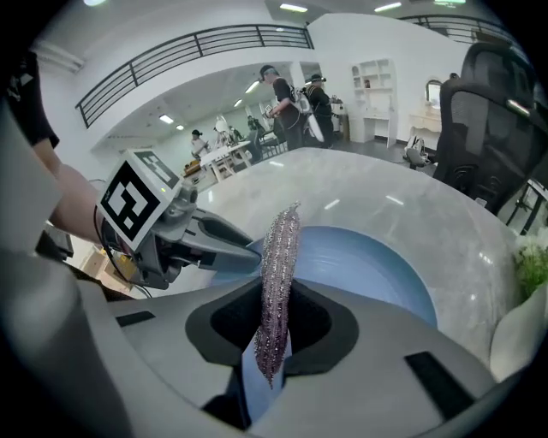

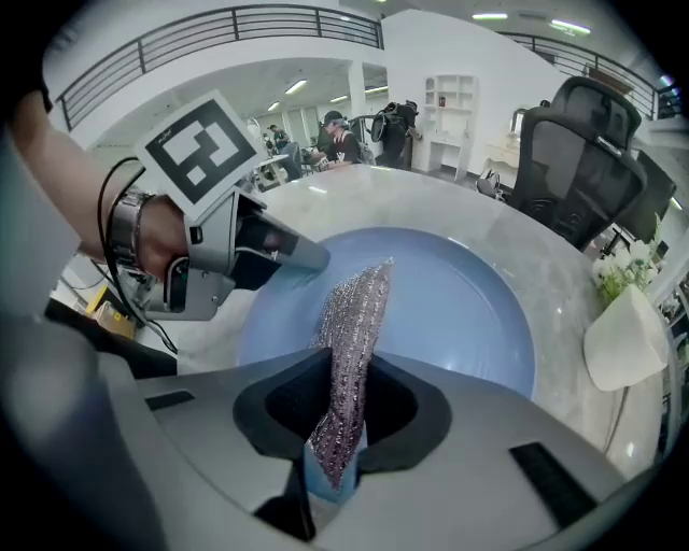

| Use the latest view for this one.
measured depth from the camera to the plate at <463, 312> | 14.2cm |
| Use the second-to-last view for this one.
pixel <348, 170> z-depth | 33.2cm |
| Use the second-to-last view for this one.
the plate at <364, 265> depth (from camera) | 13.4cm |
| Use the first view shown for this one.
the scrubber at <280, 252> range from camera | 9.3cm |
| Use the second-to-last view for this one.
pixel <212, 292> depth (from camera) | 6.9cm |
